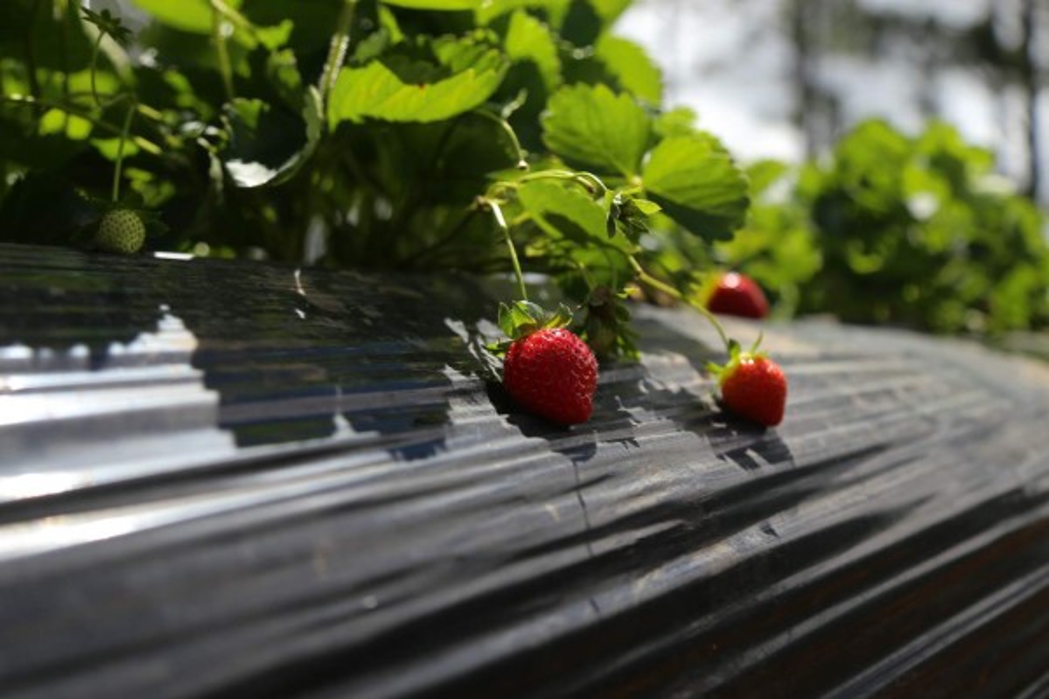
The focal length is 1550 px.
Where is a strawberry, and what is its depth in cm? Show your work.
Location: (548, 366)
Edge pixels: (514, 304), (579, 422)
Size in the image = sqrt((579 - 514)^2 + (422 - 304)^2) = 135 px
Actual size: about 3.9 cm
Distance = focal length * actual size / size in the image = 1550 * 3.9 / 135 = 44.8 cm
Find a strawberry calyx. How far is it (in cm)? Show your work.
Location: (527, 322)
Edge pixels: (488, 346), (569, 308)
Size in the image = sqrt((569 - 488)^2 + (346 - 308)^2) = 89 px
Actual size: about 2.7 cm
Distance = focal length * actual size / size in the image = 1550 * 2.7 / 89 = 47.0 cm
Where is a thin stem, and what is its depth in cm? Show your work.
Location: (509, 247)
Edge pixels: (490, 200), (527, 299)
Size in the image = sqrt((527 - 490)^2 + (299 - 200)^2) = 106 px
Actual size: about 3.6 cm
Distance = focal length * actual size / size in the image = 1550 * 3.6 / 106 = 52.6 cm
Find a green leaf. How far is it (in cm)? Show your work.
Location: (418, 84)
Edge pixels: (329, 103), (506, 67)
Size in the image = sqrt((506 - 329)^2 + (103 - 67)^2) = 181 px
Actual size: about 5.9 cm
Distance = focal length * actual size / size in the image = 1550 * 5.9 / 181 = 50.5 cm
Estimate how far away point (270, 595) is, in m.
0.347
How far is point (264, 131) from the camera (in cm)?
52.8
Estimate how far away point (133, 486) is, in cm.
35.8
